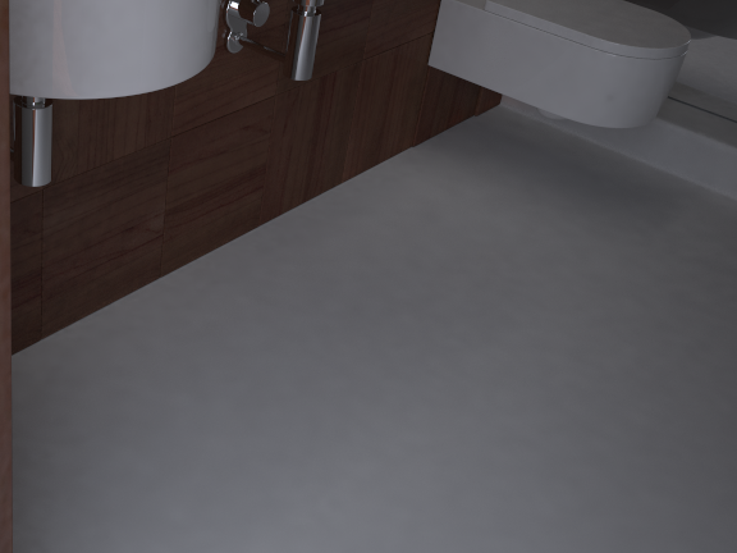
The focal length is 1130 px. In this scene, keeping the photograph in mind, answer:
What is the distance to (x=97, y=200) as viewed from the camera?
2.00 meters

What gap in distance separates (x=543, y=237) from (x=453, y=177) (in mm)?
312

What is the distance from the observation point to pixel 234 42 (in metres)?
2.12

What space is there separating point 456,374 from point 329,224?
22.1 inches

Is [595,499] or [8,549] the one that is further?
[595,499]

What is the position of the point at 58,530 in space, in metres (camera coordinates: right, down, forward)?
(-0.46, 0.38, 1.67)

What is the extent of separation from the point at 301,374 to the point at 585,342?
61 centimetres

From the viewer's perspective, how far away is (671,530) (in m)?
1.91

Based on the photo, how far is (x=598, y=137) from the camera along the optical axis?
318 centimetres

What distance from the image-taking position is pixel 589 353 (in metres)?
2.31

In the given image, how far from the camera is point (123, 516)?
1714mm

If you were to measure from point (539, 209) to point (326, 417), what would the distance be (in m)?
1.02

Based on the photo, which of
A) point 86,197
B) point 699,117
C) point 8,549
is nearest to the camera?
point 8,549

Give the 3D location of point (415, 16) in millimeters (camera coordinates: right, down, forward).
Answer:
(108, -612, 2691)

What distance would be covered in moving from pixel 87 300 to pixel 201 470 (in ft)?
1.52

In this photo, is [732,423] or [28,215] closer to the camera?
[28,215]

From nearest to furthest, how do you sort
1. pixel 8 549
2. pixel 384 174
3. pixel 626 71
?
pixel 8 549, pixel 626 71, pixel 384 174

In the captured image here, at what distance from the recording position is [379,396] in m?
2.08

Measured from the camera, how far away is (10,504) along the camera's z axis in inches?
40.9

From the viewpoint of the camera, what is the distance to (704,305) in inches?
100

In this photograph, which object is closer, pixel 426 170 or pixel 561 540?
pixel 561 540

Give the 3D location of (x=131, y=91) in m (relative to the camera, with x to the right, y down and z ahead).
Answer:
(-0.28, -0.22, 1.33)

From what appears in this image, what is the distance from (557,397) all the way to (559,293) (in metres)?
0.37
